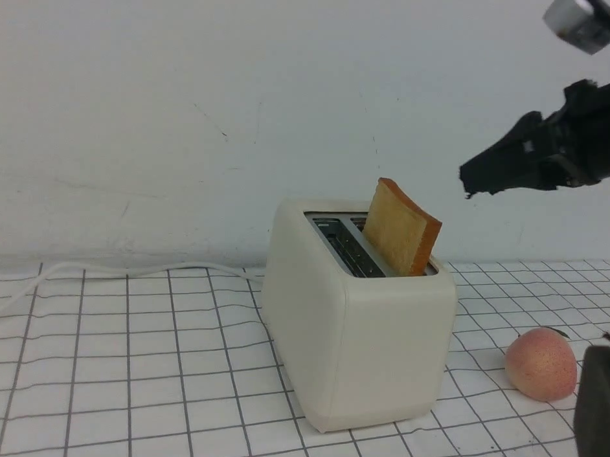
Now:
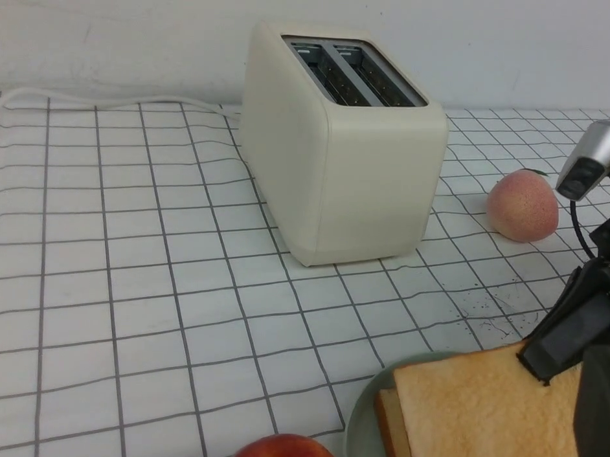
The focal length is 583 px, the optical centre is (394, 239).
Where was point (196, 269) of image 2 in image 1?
[214, 438]
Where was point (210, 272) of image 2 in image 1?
[227, 440]
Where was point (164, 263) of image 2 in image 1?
[183, 432]
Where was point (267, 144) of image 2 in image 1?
[286, 310]
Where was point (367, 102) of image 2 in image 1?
[381, 272]
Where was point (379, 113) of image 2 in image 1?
[393, 283]
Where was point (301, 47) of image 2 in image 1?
[321, 221]
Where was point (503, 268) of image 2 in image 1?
[519, 428]
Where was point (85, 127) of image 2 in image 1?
[116, 295]
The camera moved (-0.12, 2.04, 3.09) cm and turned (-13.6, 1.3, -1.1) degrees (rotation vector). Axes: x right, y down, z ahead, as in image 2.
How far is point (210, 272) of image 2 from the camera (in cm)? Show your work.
In image 1: (227, 440)
Lens distortion: small
Corrected for the turn = (227, 440) rotated by (13.6, -1.3, 1.1) degrees = (219, 292)
Parallax in y = 292 − 272 = 20 px
Pixels from centre = 292 − 239 = 53 px
Depth = (focal length × move down − pixels from centre × move ahead) / parallax = (583 × 2.04 − 53 × 3.09) / 20 = (1189.32 − 163.77) / 20 = 1025.55 / 20 = 51.3 cm
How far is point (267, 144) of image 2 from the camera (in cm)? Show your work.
In image 1: (286, 310)
Lens distortion: small
Corrected for the turn = (286, 310) rotated by (13.6, -1.3, 1.1) degrees = (272, 169)
Parallax in y = 169 − 144 = 25 px
Pixels from centre = 169 − 239 = -70 px
Depth = (focal length × move down − pixels from centre × move ahead) / parallax = (583 × 2.04 − (-70) × 3.09) / 25 = (1189.32 − (-216.3)) / 25 = 1405.62 / 25 = 56.2 cm
